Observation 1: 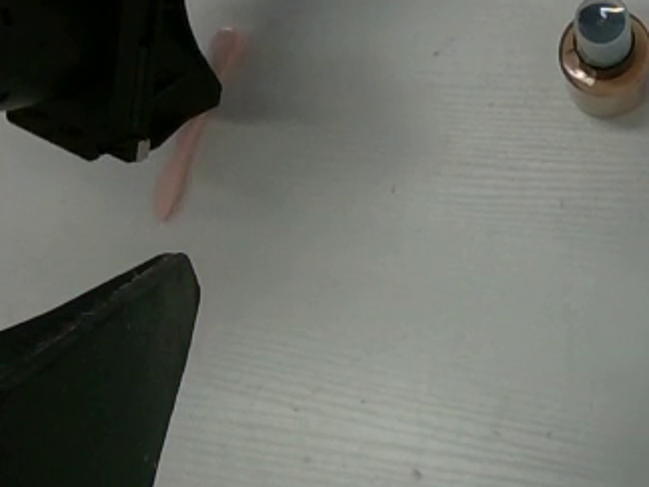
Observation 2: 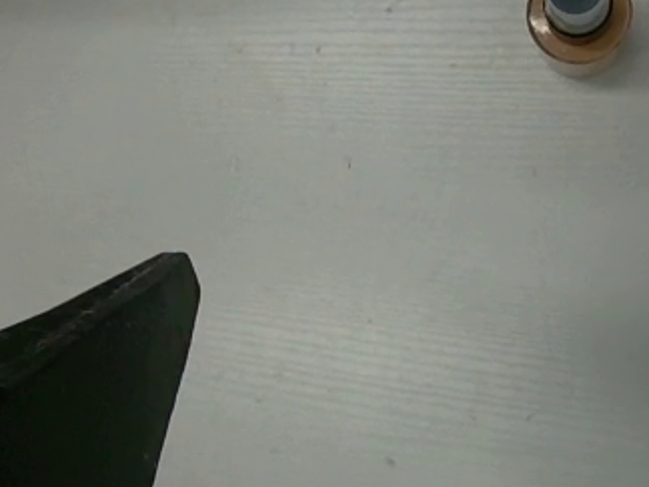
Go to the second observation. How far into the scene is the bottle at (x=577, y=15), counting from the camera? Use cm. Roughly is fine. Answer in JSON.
{"result_cm": 22}
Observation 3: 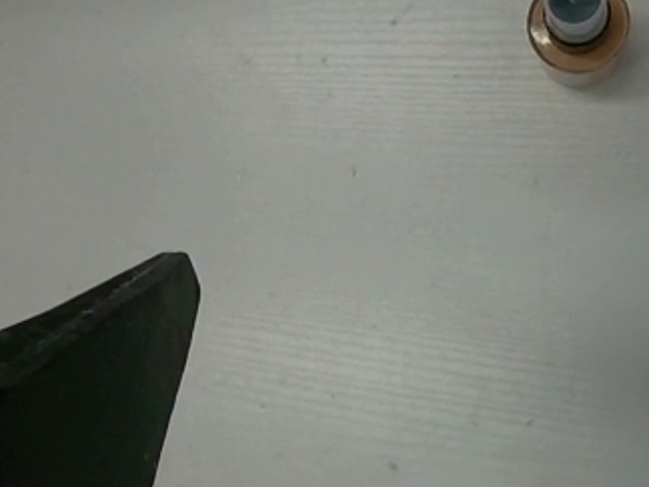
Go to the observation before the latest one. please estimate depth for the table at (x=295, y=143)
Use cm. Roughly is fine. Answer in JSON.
{"result_cm": 35}
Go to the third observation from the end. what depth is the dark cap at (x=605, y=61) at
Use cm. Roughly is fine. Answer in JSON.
{"result_cm": 27}
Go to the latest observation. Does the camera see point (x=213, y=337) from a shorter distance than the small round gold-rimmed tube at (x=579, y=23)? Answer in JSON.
{"result": false}
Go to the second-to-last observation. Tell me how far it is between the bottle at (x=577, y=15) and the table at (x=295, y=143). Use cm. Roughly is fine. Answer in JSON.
{"result_cm": 16}
